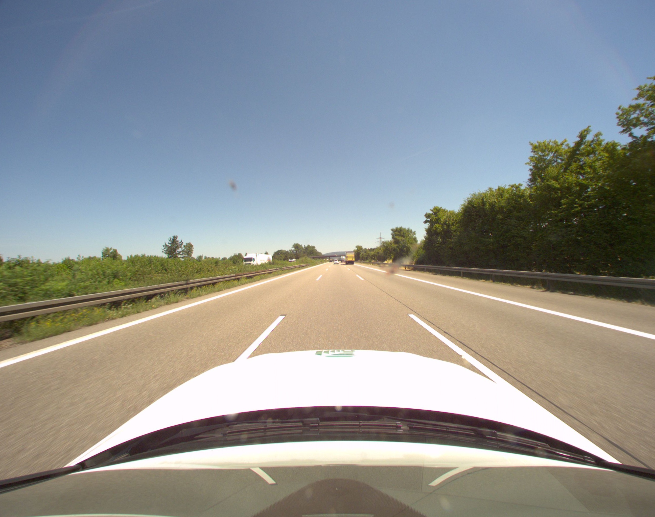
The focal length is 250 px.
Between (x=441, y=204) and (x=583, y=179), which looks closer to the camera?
(x=583, y=179)

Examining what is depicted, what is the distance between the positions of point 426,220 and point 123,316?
30860mm

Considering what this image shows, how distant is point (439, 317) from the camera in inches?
246

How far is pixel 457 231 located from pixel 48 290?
29.5 metres

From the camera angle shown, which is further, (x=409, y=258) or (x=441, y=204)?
(x=409, y=258)

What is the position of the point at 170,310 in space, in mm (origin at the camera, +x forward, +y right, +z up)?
(7702, -5068, -1669)

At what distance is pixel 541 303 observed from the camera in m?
7.91

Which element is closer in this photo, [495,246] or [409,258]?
[495,246]

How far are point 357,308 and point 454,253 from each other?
70.8ft

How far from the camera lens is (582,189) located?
521 inches

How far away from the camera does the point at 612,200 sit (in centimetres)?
1124

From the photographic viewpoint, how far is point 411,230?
48.9 meters

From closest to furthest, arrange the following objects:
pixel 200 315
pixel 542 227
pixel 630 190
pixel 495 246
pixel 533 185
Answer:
pixel 200 315, pixel 630 190, pixel 542 227, pixel 533 185, pixel 495 246

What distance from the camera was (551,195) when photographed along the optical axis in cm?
1413

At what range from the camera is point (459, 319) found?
603cm

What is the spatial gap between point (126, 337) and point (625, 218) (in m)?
18.3

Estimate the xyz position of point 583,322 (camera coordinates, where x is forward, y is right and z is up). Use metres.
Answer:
(5.60, 5.74, -1.48)

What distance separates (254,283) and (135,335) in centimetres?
1185

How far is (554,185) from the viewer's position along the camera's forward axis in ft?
46.1

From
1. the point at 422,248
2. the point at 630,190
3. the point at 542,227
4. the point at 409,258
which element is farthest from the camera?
the point at 409,258

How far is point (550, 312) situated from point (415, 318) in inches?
161

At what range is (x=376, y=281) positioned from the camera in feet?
55.9

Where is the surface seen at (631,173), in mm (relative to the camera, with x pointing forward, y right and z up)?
(10243, 12505, 3444)
